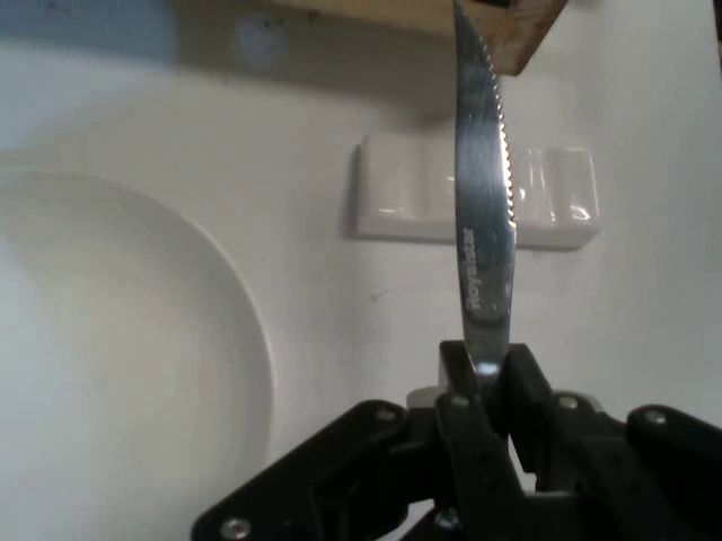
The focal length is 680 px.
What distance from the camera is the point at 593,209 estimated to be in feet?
0.96

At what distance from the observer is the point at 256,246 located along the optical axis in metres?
0.29

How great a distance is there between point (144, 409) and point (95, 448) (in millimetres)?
22

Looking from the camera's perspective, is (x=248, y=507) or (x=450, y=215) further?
(x=450, y=215)

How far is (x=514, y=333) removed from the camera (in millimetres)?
296

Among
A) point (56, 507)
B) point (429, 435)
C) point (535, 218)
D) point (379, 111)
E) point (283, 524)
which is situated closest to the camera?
point (283, 524)

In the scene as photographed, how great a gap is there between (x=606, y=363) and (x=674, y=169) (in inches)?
3.92

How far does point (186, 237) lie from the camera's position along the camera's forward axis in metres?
0.26

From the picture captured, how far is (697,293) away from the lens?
1.014ft

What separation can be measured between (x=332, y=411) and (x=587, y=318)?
4.67 inches

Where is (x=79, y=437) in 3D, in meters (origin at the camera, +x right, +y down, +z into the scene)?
(-0.107, 0.064, 0.262)

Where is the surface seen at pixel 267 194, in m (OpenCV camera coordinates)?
(-0.041, -0.033, 0.298)

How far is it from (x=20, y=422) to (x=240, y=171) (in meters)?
0.13

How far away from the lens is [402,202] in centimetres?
28.4

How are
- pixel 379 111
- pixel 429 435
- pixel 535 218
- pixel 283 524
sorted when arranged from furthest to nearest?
pixel 379 111
pixel 535 218
pixel 429 435
pixel 283 524

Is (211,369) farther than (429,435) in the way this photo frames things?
Yes

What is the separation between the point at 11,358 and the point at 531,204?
0.22 meters

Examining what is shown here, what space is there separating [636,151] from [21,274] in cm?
27.3

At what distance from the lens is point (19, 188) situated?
0.26 meters

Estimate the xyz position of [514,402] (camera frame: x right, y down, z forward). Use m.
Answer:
(0.036, 0.031, 0.159)

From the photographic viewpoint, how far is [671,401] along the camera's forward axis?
296 mm

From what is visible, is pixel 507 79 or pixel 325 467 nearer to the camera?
pixel 325 467

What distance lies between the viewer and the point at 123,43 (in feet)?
1.01
